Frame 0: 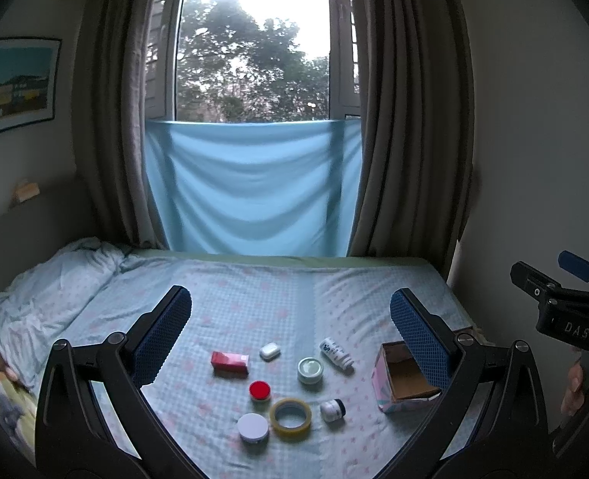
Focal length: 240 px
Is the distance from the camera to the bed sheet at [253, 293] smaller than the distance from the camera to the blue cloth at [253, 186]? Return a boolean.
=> True
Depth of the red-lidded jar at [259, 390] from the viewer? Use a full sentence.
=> The distance between the camera and the red-lidded jar at [259, 390] comes out to 49.4 centimeters.
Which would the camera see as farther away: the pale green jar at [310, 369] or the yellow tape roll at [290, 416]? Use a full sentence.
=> Between the pale green jar at [310, 369] and the yellow tape roll at [290, 416], the one lying at greater depth is the pale green jar.
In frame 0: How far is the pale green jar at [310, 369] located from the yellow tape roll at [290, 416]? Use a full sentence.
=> As the crow flies, the pale green jar at [310, 369] to the yellow tape roll at [290, 416] is 13.9 centimeters.
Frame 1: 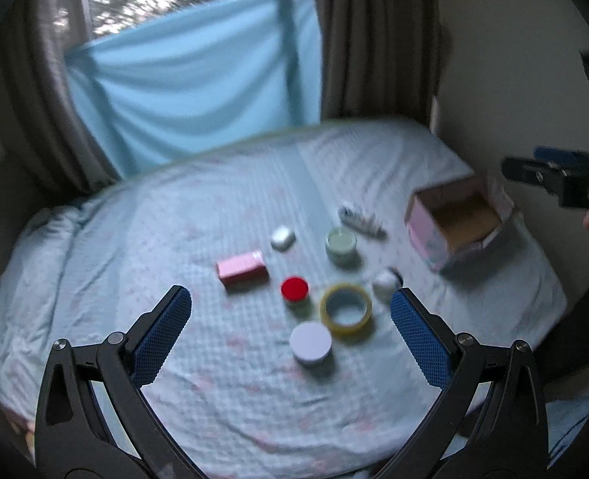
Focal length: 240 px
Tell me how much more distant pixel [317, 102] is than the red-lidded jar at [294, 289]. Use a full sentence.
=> From the camera, pixel [317, 102] is more distant than the red-lidded jar at [294, 289] by 59.3 centimeters.
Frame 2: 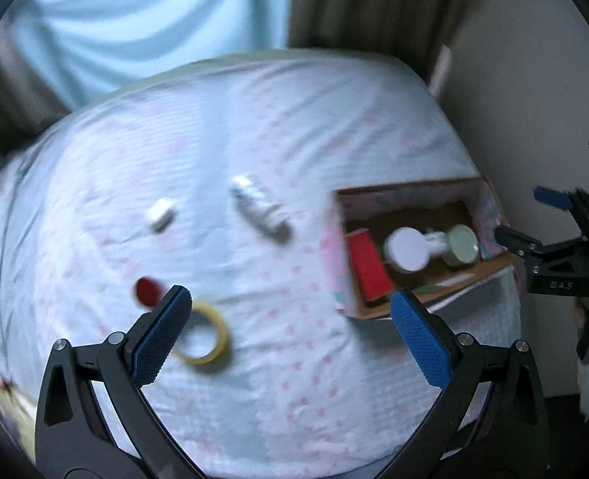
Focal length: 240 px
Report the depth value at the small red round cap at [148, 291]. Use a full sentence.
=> From where the picture was taken, the small red round cap at [148, 291] is about 32.0 centimeters away.
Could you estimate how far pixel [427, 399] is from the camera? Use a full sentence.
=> As far as I can tell, pixel [427, 399] is 29.3 centimeters from the camera.
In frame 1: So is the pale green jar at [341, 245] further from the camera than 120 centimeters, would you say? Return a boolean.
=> False
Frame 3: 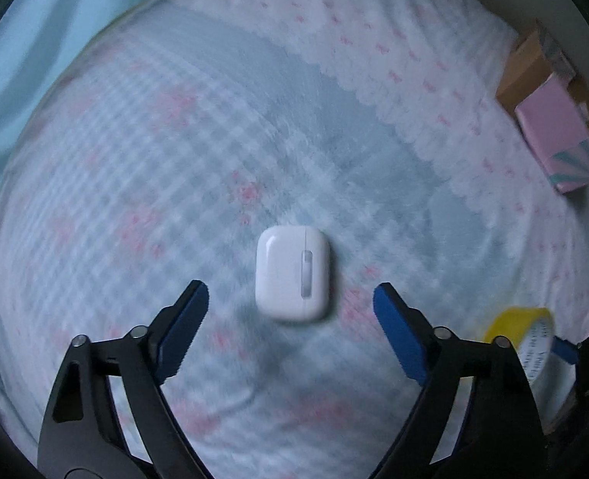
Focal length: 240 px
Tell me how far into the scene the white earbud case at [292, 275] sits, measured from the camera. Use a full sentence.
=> The distance from the camera to the white earbud case at [292, 275] is 12.6 centimeters.
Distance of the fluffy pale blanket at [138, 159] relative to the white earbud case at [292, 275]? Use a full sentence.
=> The 3D distance between the white earbud case at [292, 275] and the fluffy pale blanket at [138, 159] comes to 14.4 centimeters.
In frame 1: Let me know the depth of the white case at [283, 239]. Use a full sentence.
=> The estimated depth of the white case at [283, 239] from the camera is 54.3 centimeters.
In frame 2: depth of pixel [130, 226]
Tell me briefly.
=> The camera is separated from pixel [130, 226] by 38.4 centimeters.
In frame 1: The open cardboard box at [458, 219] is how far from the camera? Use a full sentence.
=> Relative to the camera, the open cardboard box at [458, 219] sits at a depth of 52.7 centimeters.
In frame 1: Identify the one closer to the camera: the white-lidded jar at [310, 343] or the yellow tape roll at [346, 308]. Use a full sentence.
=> Between the white-lidded jar at [310, 343] and the yellow tape roll at [346, 308], the one more in the foreground is the white-lidded jar.
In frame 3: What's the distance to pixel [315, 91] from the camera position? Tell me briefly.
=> Pixel [315, 91] sits 15.2 centimeters from the camera.
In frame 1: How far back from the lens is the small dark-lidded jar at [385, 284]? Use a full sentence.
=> The small dark-lidded jar at [385, 284] appears at a camera distance of 42.3 centimeters.
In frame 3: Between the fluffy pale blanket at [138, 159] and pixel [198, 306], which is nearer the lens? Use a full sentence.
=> Of pixel [198, 306] and the fluffy pale blanket at [138, 159], the lower depth value goes to pixel [198, 306].
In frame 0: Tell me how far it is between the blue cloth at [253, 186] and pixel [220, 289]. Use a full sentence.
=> The 3D distance between the blue cloth at [253, 186] and pixel [220, 289] comes to 56.6 centimeters.
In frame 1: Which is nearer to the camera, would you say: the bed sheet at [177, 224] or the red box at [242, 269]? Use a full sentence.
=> Checking the bed sheet at [177, 224] against the red box at [242, 269], the one with less depth is the red box.
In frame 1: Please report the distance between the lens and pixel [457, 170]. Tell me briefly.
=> Measured from the camera, pixel [457, 170] is 64.7 centimeters away.
